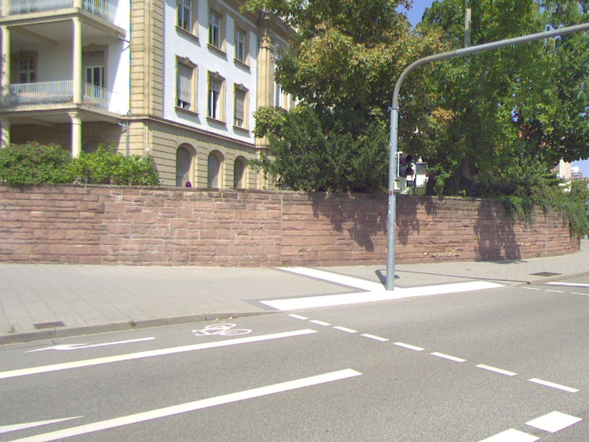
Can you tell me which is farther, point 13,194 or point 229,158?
point 229,158

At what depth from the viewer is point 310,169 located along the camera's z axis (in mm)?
16134

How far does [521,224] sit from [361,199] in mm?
8165

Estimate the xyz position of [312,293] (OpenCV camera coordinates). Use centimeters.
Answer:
(41, 151, 1123)

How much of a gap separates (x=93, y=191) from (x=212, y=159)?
1854cm

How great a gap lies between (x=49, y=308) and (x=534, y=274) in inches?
491

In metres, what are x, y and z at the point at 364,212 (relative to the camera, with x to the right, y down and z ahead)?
(2.32, -0.28, 16.88)

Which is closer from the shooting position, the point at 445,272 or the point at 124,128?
the point at 445,272

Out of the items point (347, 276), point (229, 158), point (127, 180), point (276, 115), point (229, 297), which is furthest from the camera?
point (229, 158)

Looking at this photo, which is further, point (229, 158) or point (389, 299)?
point (229, 158)

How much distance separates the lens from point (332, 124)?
53.0 feet

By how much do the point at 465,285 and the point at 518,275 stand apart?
9.32 ft

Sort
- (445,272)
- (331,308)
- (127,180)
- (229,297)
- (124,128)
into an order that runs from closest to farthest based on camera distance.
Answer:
(331,308) → (229,297) → (445,272) → (127,180) → (124,128)

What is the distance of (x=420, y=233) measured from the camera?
17.7m

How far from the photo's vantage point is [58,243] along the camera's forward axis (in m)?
15.7

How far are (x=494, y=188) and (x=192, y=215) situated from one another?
14.5 m

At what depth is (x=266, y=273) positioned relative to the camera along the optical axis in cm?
1405

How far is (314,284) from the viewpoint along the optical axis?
12.4m

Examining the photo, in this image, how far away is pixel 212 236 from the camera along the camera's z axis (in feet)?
52.0

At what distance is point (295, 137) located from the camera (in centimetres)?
1599

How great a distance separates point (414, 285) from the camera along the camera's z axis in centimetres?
1248

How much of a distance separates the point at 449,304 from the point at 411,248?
7942mm

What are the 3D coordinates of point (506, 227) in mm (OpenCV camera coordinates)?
(8521, 231, 19795)
